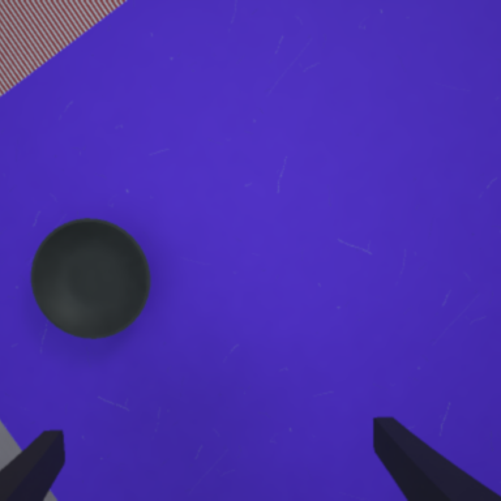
[request] Before grasping the bowl at (90, 278), does the gripper need to go left?
[reply] yes
[request] Which way, and how far, should the hand shift sideways to be centered on the point at (84, 449) (centimeters)? Digits only. Positive means right.
[reply] -12.6
[request] What's the along-axis gap between the gripper tips and the bowl at (90, 278) (centimeters)? Digits only.
[reply] 23.1
[request] The point at (95, 483), left or right of the fingertips, and how much (centimeters)? Digits only. Use signs: + is right.
[reply] -11.5
